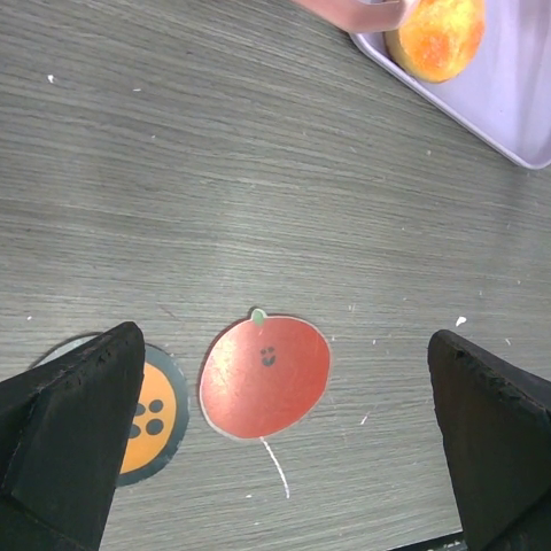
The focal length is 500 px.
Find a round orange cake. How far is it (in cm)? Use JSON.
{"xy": [435, 43], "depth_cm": 26.5}
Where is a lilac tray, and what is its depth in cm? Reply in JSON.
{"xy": [512, 98], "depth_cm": 34.9}
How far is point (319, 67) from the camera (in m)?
0.27
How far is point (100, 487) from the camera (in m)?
0.12
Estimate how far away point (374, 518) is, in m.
0.38
